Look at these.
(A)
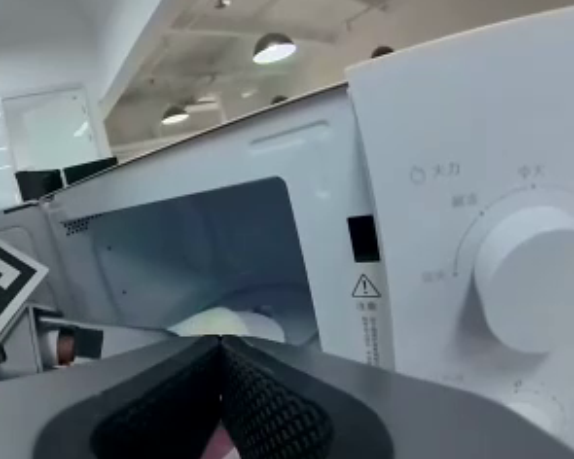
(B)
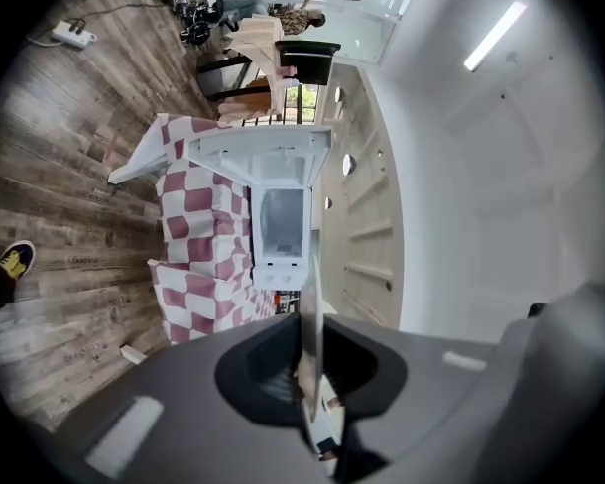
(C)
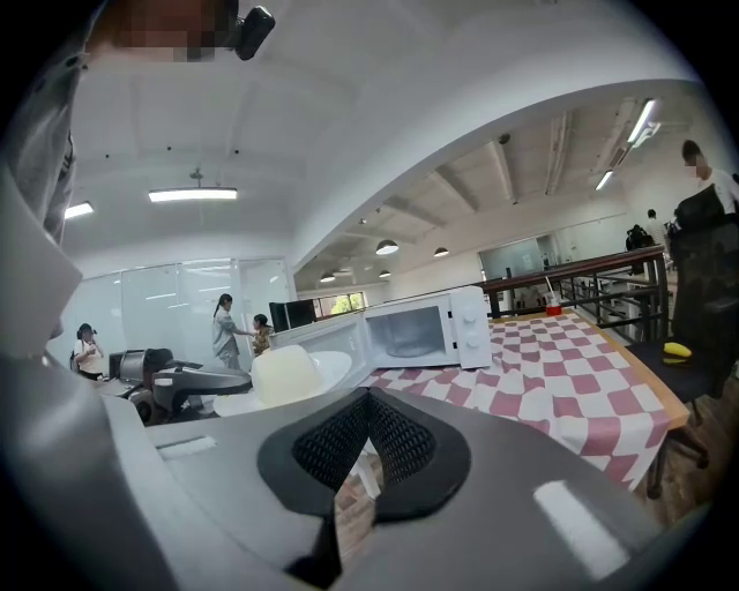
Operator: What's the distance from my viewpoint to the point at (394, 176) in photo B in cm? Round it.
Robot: I'd estimate 161 cm.
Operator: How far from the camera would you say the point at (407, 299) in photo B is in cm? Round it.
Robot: It's about 151 cm away.
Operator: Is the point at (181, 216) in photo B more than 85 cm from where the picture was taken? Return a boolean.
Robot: false
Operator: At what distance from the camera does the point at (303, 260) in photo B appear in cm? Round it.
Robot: It's 64 cm away.
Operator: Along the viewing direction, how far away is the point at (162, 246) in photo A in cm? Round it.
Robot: 43 cm from the camera.
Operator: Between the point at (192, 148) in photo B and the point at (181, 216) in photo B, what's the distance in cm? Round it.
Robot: Approximately 25 cm.
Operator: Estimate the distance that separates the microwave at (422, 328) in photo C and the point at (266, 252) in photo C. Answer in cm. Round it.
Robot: Around 353 cm.
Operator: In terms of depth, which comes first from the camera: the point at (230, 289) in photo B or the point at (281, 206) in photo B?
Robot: The point at (230, 289) in photo B is in front.
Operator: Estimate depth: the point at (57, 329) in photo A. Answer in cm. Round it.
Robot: Depth: 16 cm.
